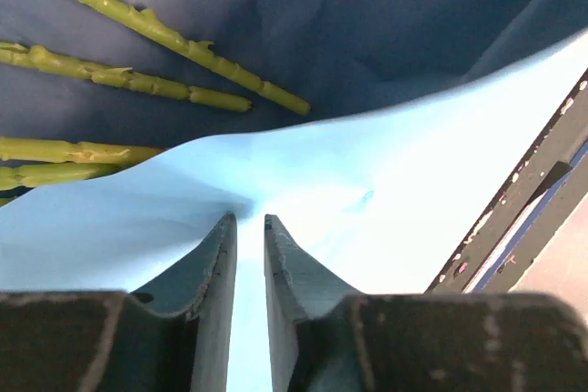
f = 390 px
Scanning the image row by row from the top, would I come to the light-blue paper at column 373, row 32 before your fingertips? Yes.
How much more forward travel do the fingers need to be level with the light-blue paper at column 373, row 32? The light-blue paper is 0.057 metres ahead.
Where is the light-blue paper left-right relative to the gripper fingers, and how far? 0.049 metres to the right, approximately.
